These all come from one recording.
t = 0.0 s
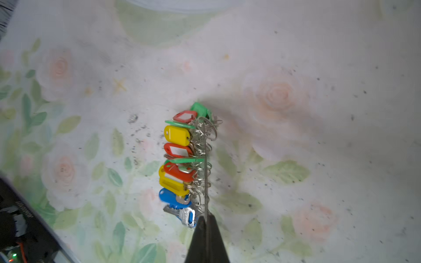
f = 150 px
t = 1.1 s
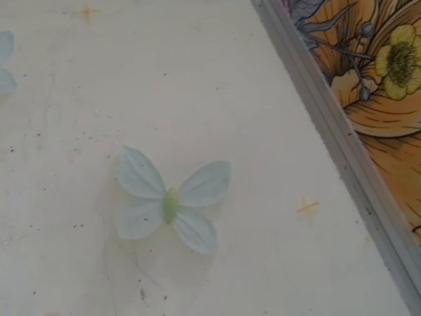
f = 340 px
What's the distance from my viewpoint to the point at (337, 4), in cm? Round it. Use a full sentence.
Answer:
The picture puts the point at (337, 4) at a depth of 44 centimeters.
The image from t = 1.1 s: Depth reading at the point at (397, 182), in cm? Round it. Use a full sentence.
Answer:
The camera is separated from the point at (397, 182) by 40 centimeters.
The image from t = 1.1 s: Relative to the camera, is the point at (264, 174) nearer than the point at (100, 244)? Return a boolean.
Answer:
false
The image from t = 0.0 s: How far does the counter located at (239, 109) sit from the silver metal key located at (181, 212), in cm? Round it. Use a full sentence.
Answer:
The direct distance between the silver metal key located at (181, 212) and the counter located at (239, 109) works out to 14 centimeters.
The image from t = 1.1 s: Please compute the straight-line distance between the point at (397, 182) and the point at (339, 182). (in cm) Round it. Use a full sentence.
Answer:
The estimated distance from the point at (339, 182) to the point at (397, 182) is 9 centimeters.
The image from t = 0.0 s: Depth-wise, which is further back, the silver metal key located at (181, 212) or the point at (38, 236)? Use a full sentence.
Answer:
Of the silver metal key located at (181, 212) and the point at (38, 236), the camera is farther from the point at (38, 236).
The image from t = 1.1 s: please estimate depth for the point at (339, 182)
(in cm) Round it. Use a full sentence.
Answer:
From the look of it, the point at (339, 182) is 34 centimeters from the camera.
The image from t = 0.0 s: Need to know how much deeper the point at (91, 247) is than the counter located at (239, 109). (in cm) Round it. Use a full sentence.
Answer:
Compared with the counter located at (239, 109), the point at (91, 247) is farther from the lens by 4 centimeters.
